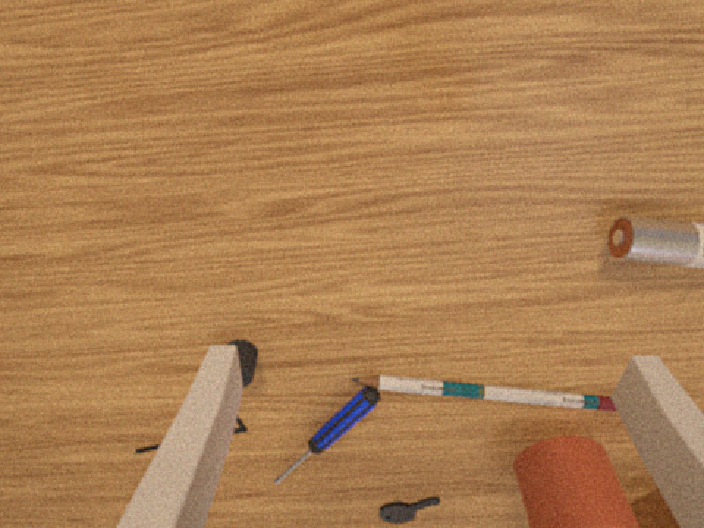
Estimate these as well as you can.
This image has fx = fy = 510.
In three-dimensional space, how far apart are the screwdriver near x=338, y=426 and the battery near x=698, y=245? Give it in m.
0.191 metres
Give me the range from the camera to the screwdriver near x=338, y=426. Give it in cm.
28.4 centimetres
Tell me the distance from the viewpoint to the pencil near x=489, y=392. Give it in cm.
27.2 centimetres
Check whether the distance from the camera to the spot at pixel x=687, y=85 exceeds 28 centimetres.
no
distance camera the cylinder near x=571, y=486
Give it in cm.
28.0 centimetres
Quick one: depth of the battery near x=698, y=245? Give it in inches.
7.9 inches
